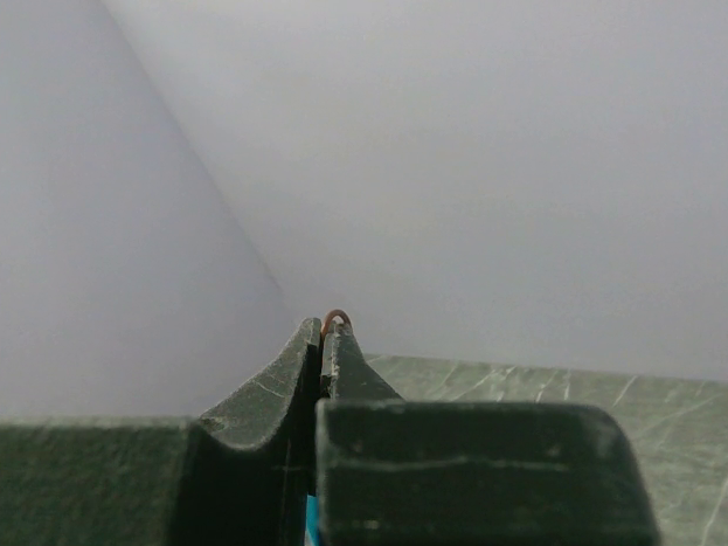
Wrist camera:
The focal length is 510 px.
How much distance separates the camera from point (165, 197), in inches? 34.5 inches.
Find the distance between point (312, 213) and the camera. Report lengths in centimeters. 88.0 centimeters.
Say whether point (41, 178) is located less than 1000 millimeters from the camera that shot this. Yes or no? Yes.
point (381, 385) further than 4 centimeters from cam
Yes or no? Yes.
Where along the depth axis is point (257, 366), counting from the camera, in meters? 1.016 meters.
